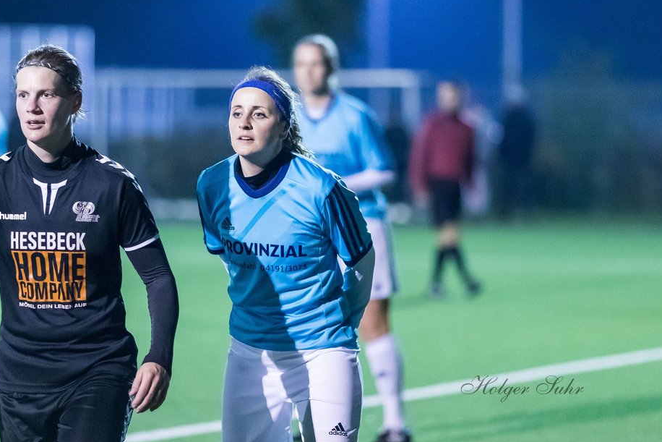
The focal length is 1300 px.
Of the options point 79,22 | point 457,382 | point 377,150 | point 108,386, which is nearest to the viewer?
point 108,386

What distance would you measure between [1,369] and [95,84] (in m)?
24.9

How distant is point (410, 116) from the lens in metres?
27.1

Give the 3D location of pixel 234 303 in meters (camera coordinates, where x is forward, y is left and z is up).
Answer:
(4.50, 0.34, -0.29)

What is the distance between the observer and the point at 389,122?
1009 inches

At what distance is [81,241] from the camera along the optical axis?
411 cm

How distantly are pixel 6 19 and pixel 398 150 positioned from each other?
92.6 feet

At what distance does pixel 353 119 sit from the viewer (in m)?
7.12

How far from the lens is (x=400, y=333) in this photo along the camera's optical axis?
1146 cm

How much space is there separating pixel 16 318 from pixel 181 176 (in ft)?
78.8

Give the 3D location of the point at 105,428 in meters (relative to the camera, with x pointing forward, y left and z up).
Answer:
(4.04, 0.70, -0.65)

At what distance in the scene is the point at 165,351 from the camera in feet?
13.2

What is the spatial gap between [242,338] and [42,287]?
0.70m

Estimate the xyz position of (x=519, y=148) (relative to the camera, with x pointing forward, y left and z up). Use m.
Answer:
(25.12, -3.64, 1.39)

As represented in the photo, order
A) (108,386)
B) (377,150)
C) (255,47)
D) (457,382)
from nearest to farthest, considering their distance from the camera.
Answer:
1. (108,386)
2. (377,150)
3. (457,382)
4. (255,47)

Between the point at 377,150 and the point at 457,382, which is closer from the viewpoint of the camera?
the point at 377,150

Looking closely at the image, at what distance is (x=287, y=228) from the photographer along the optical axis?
4.31 m

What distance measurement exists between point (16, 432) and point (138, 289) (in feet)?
32.5

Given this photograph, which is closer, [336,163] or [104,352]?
[104,352]

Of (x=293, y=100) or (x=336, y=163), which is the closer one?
(x=293, y=100)

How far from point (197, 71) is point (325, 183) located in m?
25.7

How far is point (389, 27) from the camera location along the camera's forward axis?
8000cm

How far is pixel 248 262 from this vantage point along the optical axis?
4.37m
